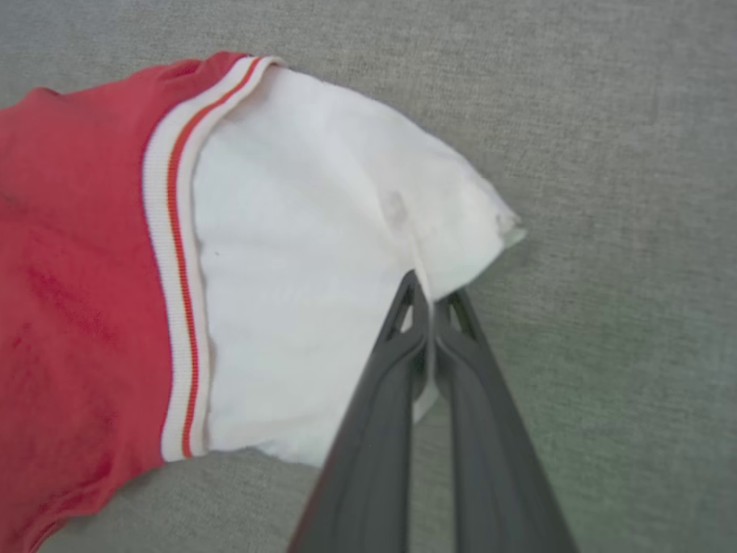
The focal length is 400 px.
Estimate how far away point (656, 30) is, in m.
0.13
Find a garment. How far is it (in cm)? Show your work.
Pixel: (65, 382)
Edges: (59, 95), (127, 479)
Span in the image = sqrt((127 - 59)^2 + (479 - 95)^2) = 390 px
Physical span ≈ 15.1 cm
Distance = focal length * physical span / span in the image = 400 * 15.1 / 390 = 15.5 cm
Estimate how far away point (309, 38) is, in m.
0.16
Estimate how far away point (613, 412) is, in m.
0.12
